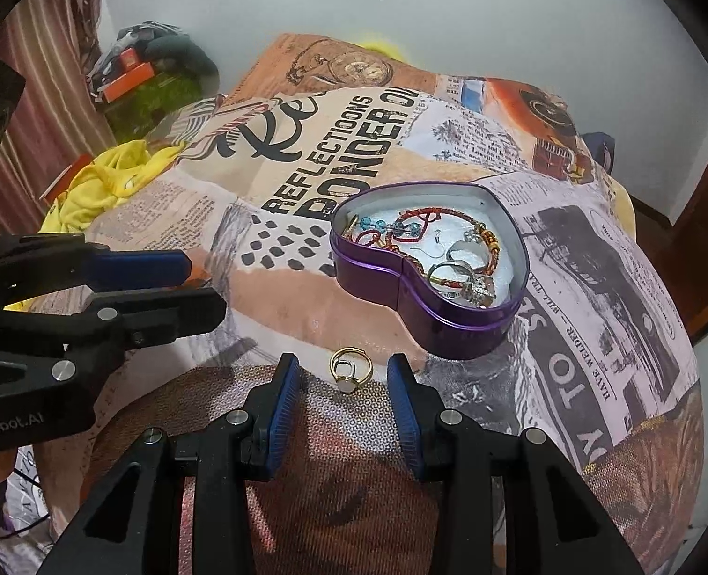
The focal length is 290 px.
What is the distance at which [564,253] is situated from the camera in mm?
162

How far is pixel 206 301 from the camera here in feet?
0.320

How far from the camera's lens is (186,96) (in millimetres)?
1160

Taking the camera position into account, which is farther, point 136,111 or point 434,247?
point 136,111

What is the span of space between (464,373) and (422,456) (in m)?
0.060

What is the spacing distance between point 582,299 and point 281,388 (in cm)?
17.0

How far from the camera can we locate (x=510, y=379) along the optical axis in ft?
0.367

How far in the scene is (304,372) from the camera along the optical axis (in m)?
0.126

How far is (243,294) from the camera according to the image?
0.485 ft

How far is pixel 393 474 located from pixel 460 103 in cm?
61.3

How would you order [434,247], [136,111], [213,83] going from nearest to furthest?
1. [434,247]
2. [136,111]
3. [213,83]

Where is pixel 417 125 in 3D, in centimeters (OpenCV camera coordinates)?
(6.7, -16.8, 26.2)

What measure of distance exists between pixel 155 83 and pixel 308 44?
1.125 m

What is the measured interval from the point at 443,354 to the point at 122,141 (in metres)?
1.893

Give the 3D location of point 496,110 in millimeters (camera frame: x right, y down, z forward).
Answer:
(285, -349, 443)

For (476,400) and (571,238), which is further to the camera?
(571,238)

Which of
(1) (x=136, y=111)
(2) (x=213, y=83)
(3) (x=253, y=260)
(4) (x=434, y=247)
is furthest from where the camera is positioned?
(2) (x=213, y=83)

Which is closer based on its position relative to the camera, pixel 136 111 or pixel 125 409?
pixel 125 409

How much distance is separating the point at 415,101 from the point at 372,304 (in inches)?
11.22

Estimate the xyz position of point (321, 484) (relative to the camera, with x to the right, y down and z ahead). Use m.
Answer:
(-0.011, 0.076, 0.092)

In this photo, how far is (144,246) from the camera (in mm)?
144

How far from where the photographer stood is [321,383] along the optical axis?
0.122 metres

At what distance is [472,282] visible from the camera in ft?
0.395
